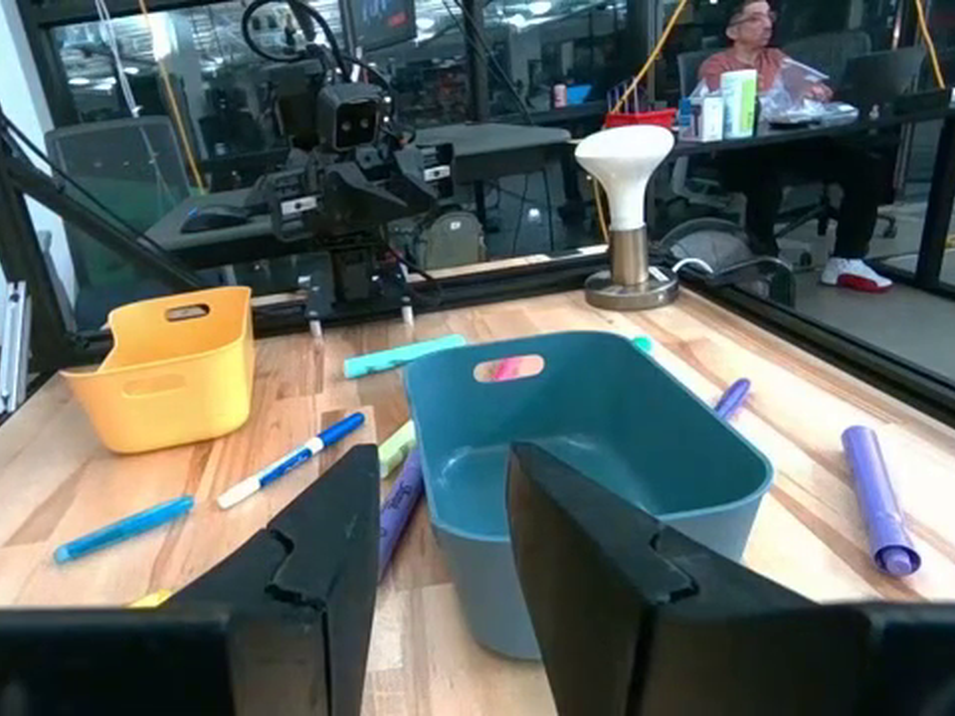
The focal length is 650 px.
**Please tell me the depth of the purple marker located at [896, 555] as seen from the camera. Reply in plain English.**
300 mm from the camera.

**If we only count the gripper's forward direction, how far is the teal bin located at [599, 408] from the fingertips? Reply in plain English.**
About 288 mm along the axis.

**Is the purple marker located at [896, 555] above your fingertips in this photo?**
No.

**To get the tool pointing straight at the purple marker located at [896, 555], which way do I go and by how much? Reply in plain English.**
Shift it 227 mm right and 136 mm down.

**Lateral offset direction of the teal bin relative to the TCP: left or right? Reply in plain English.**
Right for the teal bin.

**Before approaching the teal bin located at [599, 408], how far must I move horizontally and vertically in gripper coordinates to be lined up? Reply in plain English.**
Move the gripper 126 mm right and 123 mm down.

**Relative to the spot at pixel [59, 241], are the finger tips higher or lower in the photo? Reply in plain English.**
In the photo, the finger tips appear lower than the spot at pixel [59, 241].

